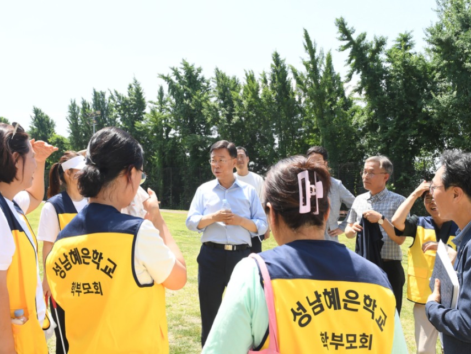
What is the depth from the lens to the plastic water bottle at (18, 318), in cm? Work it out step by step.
Edges: (11, 318), (27, 318)
True span across the view ≈ 8.4 cm
Span in the image = 27 - 11 = 16 px
Focal length ≈ 420 px
Depth = focal length × true span / span in the image = 420 × 8.4 / 16 = 220.5 cm
